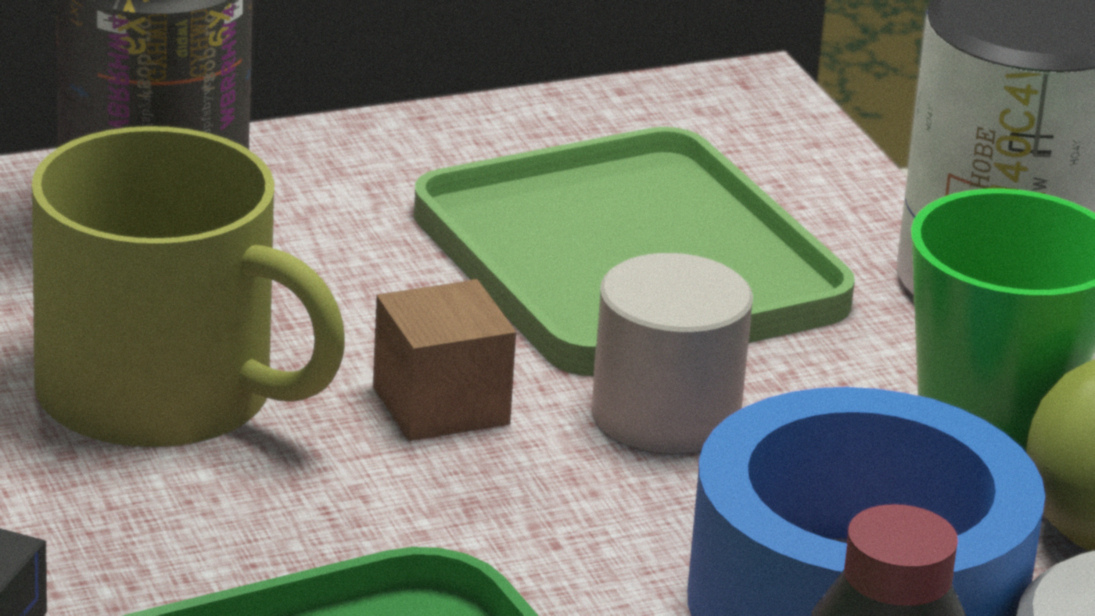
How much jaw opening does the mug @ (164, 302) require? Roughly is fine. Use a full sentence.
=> A gripper closing on the mug @ (164, 302) needs an opening of about 0.1 m.
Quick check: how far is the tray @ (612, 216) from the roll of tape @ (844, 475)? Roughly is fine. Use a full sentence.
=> In the real scene, the tray @ (612, 216) and the roll of tape @ (844, 475) are separated by 0.2 m, point to point.
